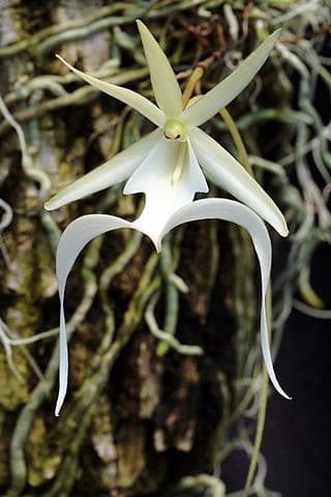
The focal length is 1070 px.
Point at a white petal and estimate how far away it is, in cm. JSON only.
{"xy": [259, 244], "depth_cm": 25.2}
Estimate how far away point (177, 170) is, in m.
0.271
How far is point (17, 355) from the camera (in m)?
0.345
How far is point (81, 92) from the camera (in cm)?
34.6
